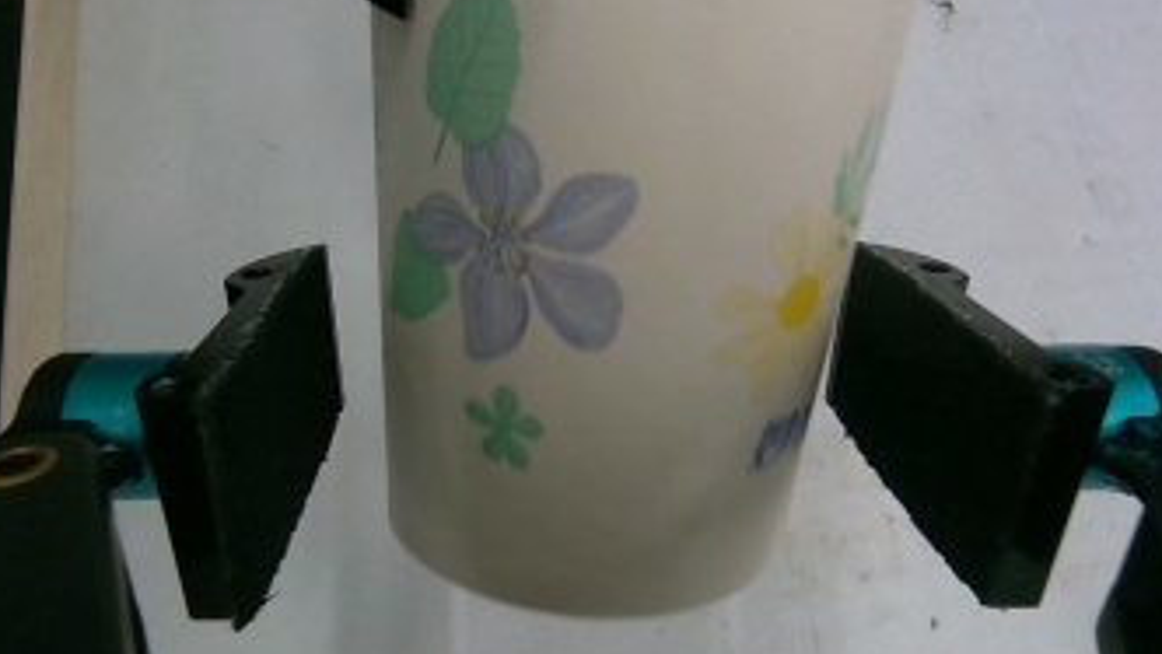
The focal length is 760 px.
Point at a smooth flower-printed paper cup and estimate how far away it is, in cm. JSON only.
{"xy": [635, 82], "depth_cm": 5.8}
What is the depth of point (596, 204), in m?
0.062
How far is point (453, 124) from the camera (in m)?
0.063
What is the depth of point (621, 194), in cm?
6.1
